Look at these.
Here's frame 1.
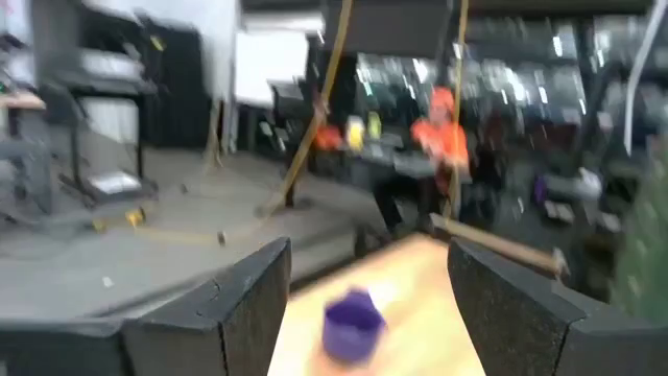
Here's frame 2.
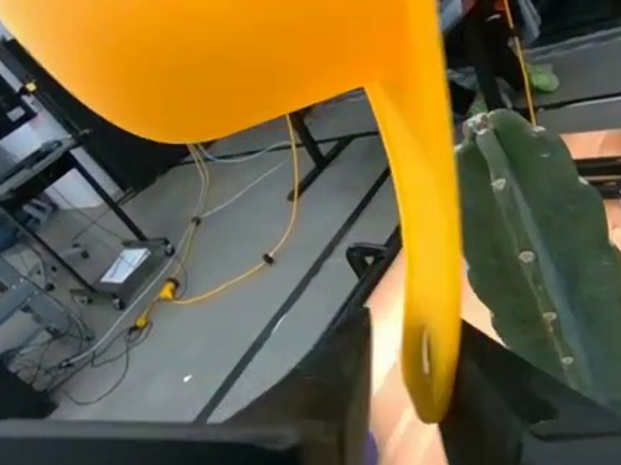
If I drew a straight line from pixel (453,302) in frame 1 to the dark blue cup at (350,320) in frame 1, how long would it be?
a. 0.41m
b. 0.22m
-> b.
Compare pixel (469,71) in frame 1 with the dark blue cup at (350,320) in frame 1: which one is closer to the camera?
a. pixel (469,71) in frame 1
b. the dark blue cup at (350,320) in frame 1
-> b.
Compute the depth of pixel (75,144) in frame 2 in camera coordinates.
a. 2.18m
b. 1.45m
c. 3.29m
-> c.
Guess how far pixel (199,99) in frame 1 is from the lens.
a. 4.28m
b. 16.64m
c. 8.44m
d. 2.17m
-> a.
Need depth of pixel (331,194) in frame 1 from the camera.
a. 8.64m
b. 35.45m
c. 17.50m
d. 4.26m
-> d.
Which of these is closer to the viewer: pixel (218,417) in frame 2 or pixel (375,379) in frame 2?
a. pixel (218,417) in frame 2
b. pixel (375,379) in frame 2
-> b.
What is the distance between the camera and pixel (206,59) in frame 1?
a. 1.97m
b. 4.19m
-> b.
